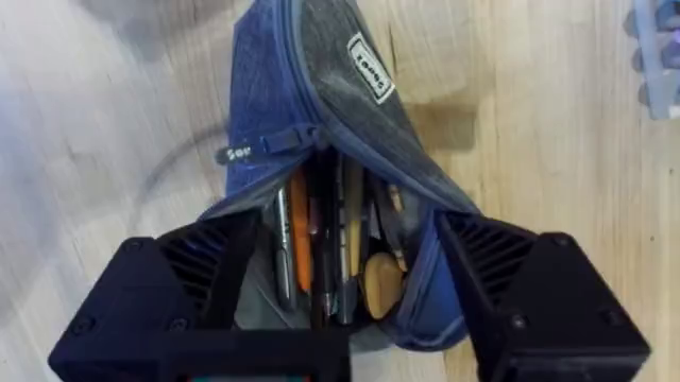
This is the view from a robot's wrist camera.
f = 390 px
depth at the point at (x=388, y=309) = 250 millimeters
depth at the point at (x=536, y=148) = 274 millimeters
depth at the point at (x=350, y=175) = 236 millimeters
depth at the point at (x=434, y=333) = 226 millimeters
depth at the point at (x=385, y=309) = 250 millimeters
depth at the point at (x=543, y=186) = 281 millimeters
